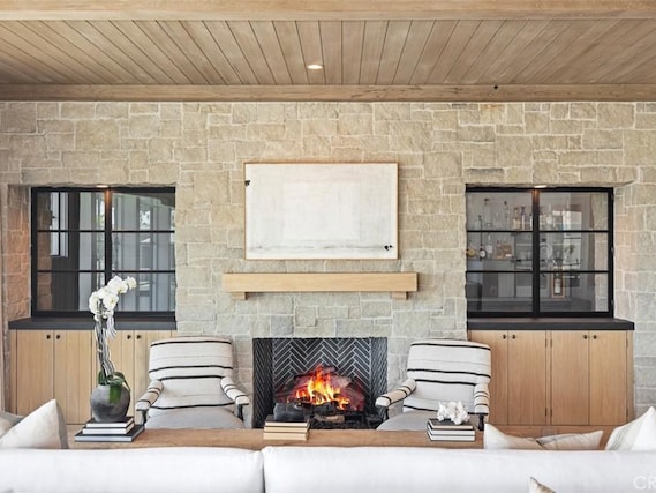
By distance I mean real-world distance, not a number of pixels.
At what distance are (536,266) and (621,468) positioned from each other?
3.22 meters

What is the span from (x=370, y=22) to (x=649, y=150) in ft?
8.67

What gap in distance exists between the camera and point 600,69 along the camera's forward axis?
419 cm

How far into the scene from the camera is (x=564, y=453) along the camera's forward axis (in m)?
2.12

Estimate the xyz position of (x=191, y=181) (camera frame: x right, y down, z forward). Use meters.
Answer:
(-1.02, -0.48, 4.76)

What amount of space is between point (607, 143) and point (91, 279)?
4167 millimetres

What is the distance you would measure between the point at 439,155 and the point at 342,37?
150 cm

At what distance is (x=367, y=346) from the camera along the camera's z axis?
16.9ft

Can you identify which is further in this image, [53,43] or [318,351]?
[318,351]

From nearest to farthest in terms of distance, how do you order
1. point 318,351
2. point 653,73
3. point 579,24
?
point 579,24
point 653,73
point 318,351

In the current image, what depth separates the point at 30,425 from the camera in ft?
7.58

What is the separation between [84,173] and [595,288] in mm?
4125

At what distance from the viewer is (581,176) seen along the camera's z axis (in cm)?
474

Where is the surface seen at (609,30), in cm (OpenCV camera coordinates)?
(151, -116, 340)

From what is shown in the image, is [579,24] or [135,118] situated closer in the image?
[579,24]

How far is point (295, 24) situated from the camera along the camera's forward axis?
334cm

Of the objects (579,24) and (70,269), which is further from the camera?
(70,269)

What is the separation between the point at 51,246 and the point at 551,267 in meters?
4.09

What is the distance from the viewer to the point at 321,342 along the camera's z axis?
5.12 meters

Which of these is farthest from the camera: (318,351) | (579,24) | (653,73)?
(318,351)

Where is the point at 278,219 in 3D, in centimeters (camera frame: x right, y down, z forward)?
(-37, -20, 473)

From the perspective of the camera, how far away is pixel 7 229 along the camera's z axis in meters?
4.80

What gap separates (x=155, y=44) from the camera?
366 cm
